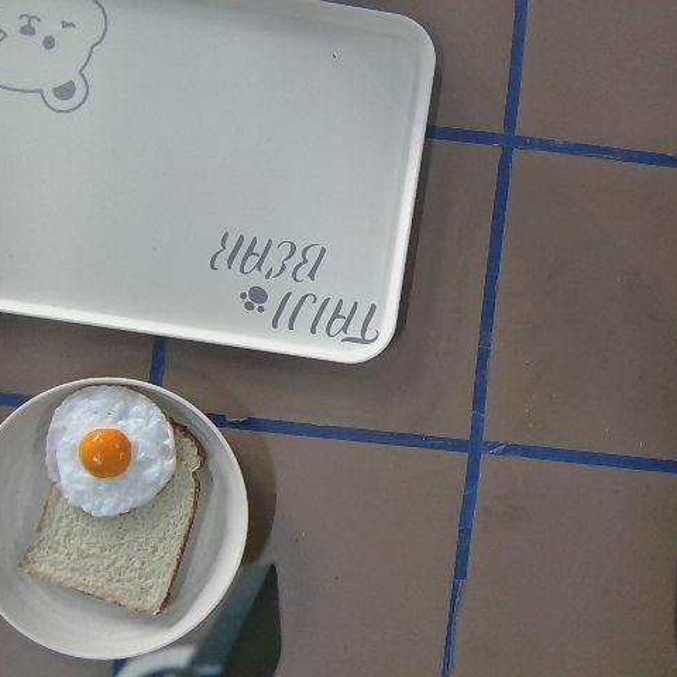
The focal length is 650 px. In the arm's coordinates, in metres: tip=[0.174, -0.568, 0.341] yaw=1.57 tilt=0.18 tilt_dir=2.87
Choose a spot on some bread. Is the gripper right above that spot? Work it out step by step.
Bread: pixel (122, 560)
Going straight down, the gripper lands at: (422, 451)
Offset right in the image: about -0.218 m
Offset up in the image: about -0.070 m
Image right, in the arm's axes = (cos(yaw), sin(yaw)) = (cos(1.57), sin(1.57)) = (0.001, 1.000)
Image up, in the arm's axes = (-sin(yaw), cos(yaw)) = (-1.000, 0.001)
Move = offset right * image right + offset up * image up = -0.218 * (0.001, 1.000) + (-0.070) * (-1.000, 0.001) = (0.070, -0.218) m
Goal = tip + move = (0.174, -0.568) + (0.070, -0.218) = (0.244, -0.786) m
Length of the move = sqrt(0.070^2 + (-0.218)^2) = 0.229 m
Lined up (within 0.02 m)? 0.229 >= 0.02, so no
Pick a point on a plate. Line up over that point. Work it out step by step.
Plate: pixel (69, 621)
Going straight down, the gripper lands at: (422, 451)
Offset right in the image: about -0.258 m
Offset up in the image: about -0.115 m
Image right, in the arm's axes = (cos(yaw), sin(yaw)) = (cos(1.57), sin(1.57)) = (0.001, 1.000)
Image up, in the arm's axes = (-sin(yaw), cos(yaw)) = (-1.000, 0.001)
Move = offset right * image right + offset up * image up = -0.258 * (0.001, 1.000) + (-0.115) * (-1.000, 0.001) = (0.115, -0.258) m
Goal = tip + move = (0.174, -0.568) + (0.115, -0.258) = (0.289, -0.826) m
Length of the move = sqrt(0.115^2 + (-0.258)^2) = 0.282 m
Lined up to begin with (within 0.02 m)? 0.282 >= 0.02, so no
